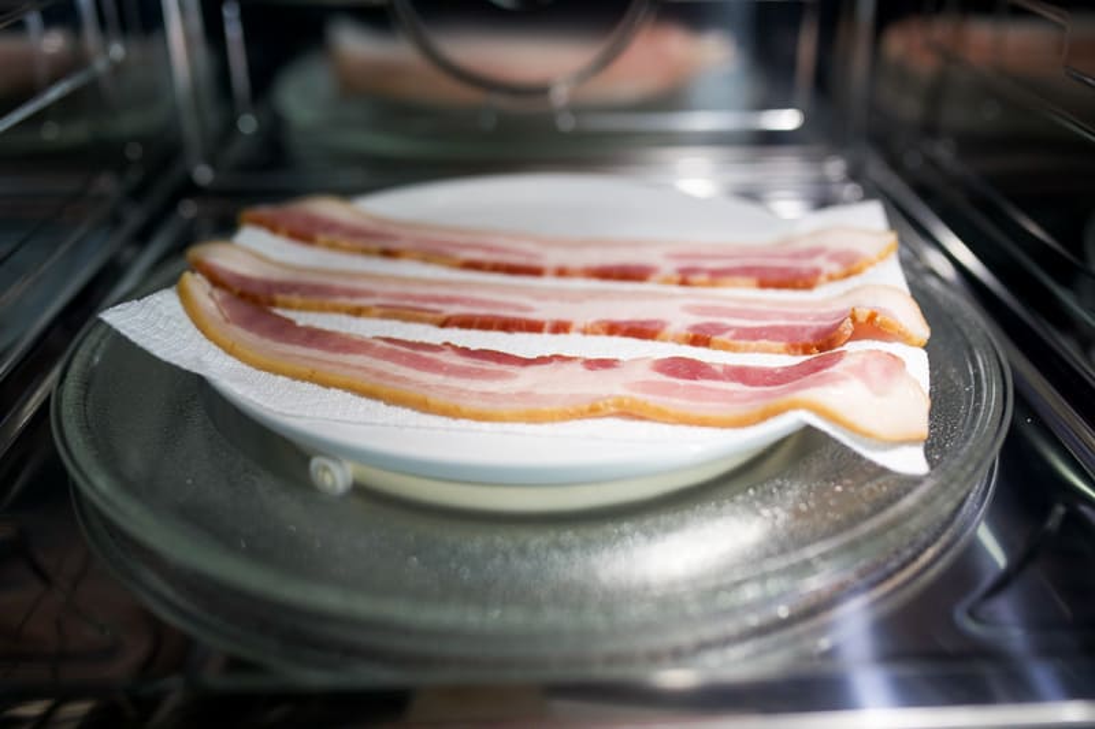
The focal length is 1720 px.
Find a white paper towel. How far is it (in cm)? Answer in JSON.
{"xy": [356, 409], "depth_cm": 50.8}
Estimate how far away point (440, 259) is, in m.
0.632
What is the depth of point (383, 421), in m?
0.500
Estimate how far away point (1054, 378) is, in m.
0.569
